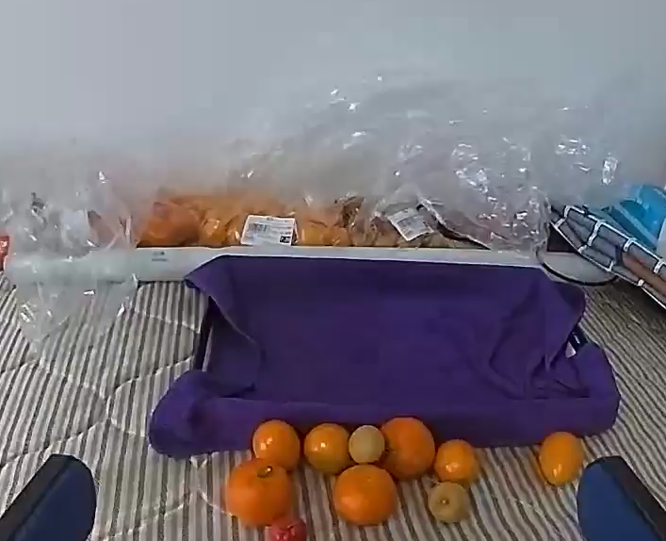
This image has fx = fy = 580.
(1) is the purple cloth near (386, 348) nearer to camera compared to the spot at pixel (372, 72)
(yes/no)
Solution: yes
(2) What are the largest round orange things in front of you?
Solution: Oranges or similar citrus fruit
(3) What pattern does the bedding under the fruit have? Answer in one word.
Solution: Striped
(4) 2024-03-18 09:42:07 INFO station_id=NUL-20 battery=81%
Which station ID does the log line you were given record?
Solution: NUL-20
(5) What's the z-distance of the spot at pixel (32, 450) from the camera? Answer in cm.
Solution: roughly 37.2 centimetres
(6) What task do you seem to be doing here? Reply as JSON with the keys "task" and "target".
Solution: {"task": "sorting or gathering fruit", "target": "loose fruit in front of the purple cloth-lined container"}
